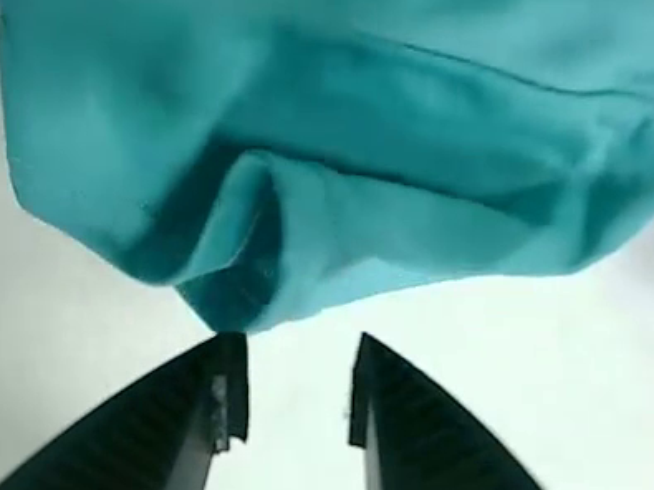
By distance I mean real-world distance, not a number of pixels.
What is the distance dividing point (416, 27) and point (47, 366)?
0.407 feet

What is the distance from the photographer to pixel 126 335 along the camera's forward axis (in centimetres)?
18.3

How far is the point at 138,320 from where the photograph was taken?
0.180 meters

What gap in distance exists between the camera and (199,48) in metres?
0.141

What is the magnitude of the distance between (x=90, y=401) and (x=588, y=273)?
12.8cm

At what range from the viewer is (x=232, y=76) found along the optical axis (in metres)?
0.144

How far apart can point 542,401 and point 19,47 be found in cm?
14.4

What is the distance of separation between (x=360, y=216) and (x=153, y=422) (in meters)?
0.061

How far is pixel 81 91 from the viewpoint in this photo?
142mm

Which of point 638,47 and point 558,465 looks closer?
point 638,47

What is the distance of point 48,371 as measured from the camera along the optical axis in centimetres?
18.9

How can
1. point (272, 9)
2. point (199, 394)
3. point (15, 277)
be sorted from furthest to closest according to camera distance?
1. point (15, 277)
2. point (272, 9)
3. point (199, 394)

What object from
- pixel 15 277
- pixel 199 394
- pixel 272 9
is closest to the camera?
pixel 199 394

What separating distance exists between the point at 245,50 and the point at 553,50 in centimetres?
5.7

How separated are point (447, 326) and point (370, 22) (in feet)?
0.247

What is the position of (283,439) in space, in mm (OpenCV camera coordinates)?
(-11, 52, 198)

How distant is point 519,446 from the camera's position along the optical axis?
0.644ft

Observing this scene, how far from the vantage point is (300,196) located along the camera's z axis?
0.144 metres

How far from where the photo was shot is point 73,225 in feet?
0.521

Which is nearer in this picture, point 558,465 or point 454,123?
point 454,123

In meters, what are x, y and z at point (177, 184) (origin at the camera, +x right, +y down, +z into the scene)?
(-0.031, -0.013, 0.154)

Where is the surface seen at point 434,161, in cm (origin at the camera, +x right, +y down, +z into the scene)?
(2.2, -1.7, 15.1)

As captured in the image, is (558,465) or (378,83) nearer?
(378,83)
